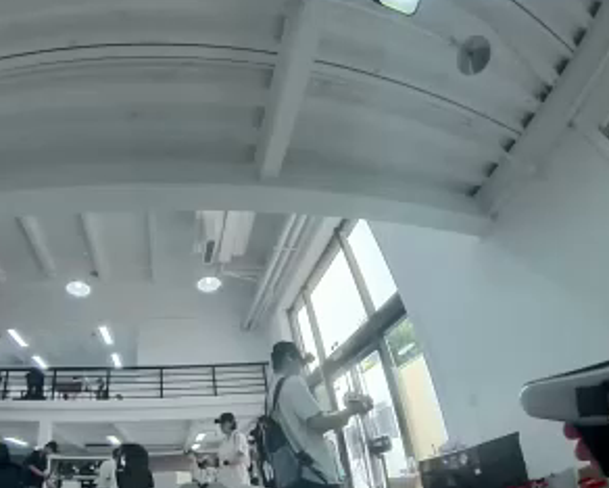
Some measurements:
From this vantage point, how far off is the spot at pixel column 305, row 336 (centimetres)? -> 697 centimetres
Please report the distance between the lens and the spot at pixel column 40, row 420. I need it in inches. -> 171 inches
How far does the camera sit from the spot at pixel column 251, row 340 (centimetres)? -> 767 centimetres
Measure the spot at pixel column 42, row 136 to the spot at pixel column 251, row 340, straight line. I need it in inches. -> 274 inches
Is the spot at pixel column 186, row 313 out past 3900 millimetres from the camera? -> Yes
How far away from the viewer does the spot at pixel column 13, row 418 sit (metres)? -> 4.07 metres
